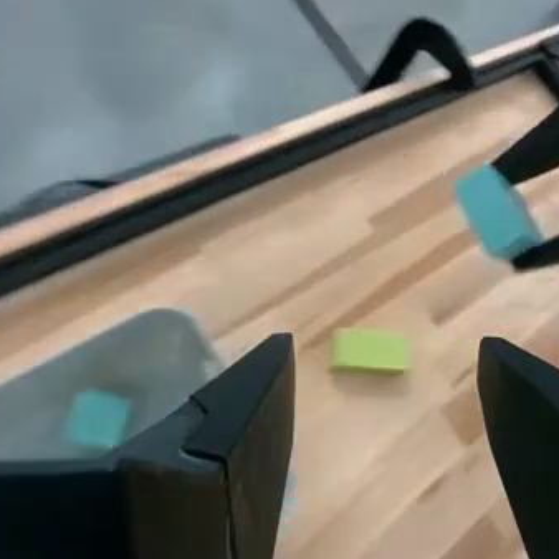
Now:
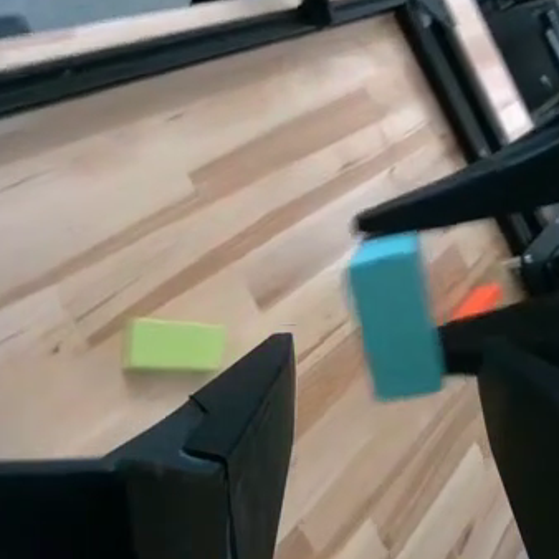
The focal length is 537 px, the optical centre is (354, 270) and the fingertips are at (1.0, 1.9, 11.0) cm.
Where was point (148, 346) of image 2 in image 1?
[349, 351]
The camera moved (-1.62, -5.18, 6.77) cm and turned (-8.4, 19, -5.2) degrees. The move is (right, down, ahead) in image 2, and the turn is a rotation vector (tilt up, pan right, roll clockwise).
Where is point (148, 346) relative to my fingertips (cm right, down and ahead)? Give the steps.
In image 1: (349, 351)
Lens distortion: small
Corrected for the turn = (349, 351) rotated by (8.4, -19, 5.2) degrees = (160, 264)
Parallax in y = 264 - 346 = -82 px
Pixels from centre = 264 - 270 = -6 px
Depth = (focal length * move down - pixels from centre * move ahead) / parallax = (537 * (-5.18) - (-6) * 6.77) / (-82) = (-2781.66 - (-40.62)) / (-82) = -2741.04 / (-82) = 33.4 cm
Right of the camera = (x - centre x) * depth / focal length = (148 - 354) * 33.4 / 537 = -12.8 cm
Down from the camera = (y - centre y) * depth / focal length = (346 - 270) * 33.4 / 537 = 4.7 cm
From the fingertips = (right, down, depth) - fingertips = (-12.8, 4.7, 33.4) - (1.0, 1.9, 11.0) = (-13.8, 2.8, 22.4) cm
Would closing now pinch that exact spot? no
